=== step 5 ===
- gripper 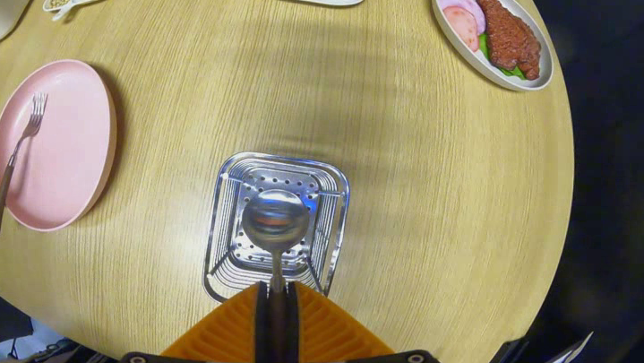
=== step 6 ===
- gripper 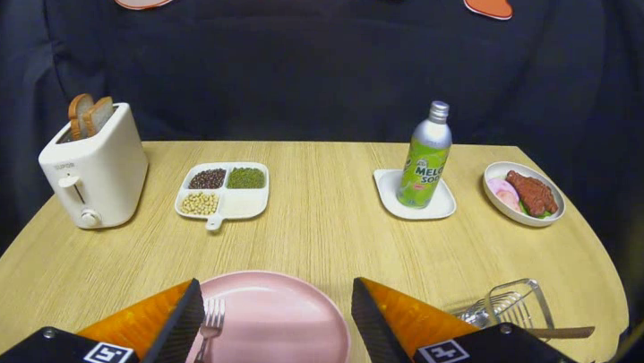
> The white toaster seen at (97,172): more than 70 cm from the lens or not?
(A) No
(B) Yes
(A)
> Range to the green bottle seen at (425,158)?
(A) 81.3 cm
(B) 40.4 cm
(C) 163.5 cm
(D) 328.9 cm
(B)
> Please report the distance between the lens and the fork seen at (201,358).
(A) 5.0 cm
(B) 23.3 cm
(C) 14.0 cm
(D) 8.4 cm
(B)
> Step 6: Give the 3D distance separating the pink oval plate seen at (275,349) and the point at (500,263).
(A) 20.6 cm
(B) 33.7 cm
(B)
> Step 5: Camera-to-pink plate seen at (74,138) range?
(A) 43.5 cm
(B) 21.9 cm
(B)
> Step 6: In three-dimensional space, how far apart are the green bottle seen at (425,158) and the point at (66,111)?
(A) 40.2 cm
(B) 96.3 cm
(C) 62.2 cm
(B)
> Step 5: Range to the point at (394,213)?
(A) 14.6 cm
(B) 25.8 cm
(B)
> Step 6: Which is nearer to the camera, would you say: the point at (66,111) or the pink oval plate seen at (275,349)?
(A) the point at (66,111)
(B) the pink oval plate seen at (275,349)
(B)
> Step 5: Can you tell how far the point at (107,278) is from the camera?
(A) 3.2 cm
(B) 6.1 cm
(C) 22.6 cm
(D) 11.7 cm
(C)
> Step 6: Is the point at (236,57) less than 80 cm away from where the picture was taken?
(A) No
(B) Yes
(B)
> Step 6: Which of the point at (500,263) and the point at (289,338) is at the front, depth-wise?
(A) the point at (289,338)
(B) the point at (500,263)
(A)
